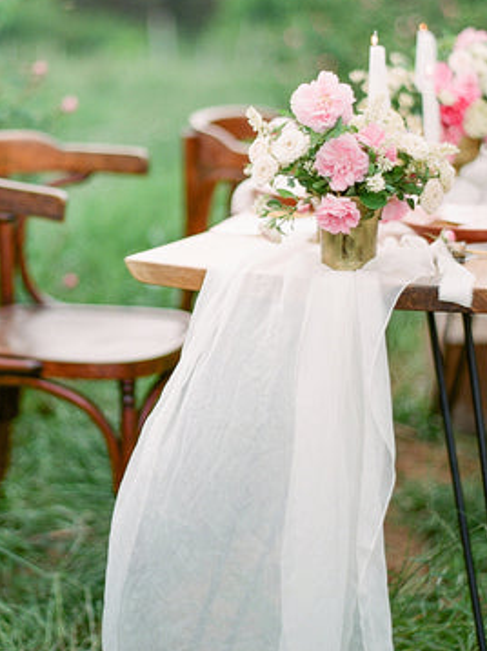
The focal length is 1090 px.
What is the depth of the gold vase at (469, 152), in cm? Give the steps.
Endpoints: (468, 136), (457, 173)
Real size ~ 8.4 cm
Size in the image = sqrt((468 - 457)**2 + (173 - 136)**2) = 39 px
Distance = focal length * real size / size in the image = 1090 * 8.4 / 39 = 234.8 cm
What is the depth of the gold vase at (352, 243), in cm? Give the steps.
Endpoints: (361, 207), (361, 267)
Real size ~ 9.6 cm
Size in the image = 267 - 207 = 60 px
Distance = focal length * real size / size in the image = 1090 * 9.6 / 60 = 174.4 cm
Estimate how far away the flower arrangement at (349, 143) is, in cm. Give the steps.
Endpoints: (248, 154), (451, 152)
Real size ~ 31.0 cm
Size in the image = sqrt((451 - 248)**2 + (154 - 152)**2) = 203 px
Distance = focal length * real size / size in the image = 1090 * 31.0 / 203 = 166.5 cm
